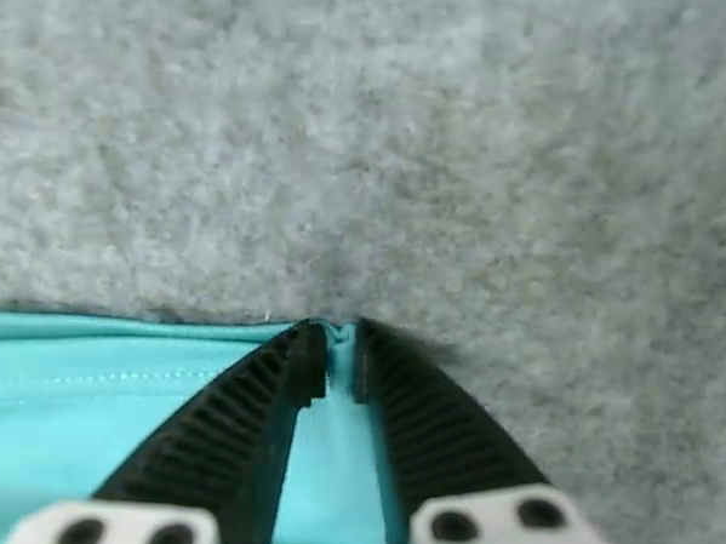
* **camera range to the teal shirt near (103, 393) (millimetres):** 135
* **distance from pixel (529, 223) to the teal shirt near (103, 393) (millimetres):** 107
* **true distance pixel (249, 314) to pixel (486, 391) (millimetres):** 59
